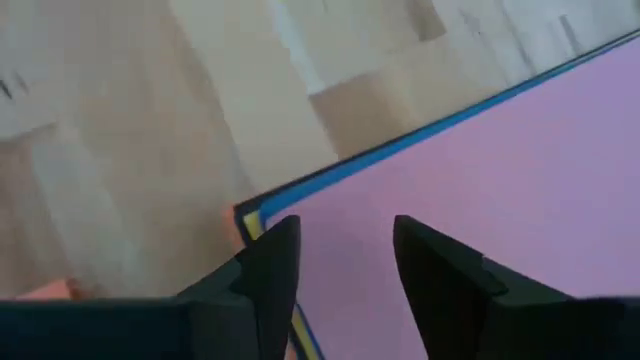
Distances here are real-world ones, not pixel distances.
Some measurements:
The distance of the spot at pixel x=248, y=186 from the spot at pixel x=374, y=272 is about 6 cm.
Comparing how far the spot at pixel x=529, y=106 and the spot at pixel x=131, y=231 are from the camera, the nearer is the spot at pixel x=131, y=231.
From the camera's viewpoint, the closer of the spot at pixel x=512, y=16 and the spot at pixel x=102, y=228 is the spot at pixel x=102, y=228.
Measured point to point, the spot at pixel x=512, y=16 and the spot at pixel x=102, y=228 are 23 cm apart.
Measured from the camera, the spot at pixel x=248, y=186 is 13 cm away.
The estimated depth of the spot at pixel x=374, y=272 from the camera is 14 cm.
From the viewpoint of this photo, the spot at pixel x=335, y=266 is 13 cm away.
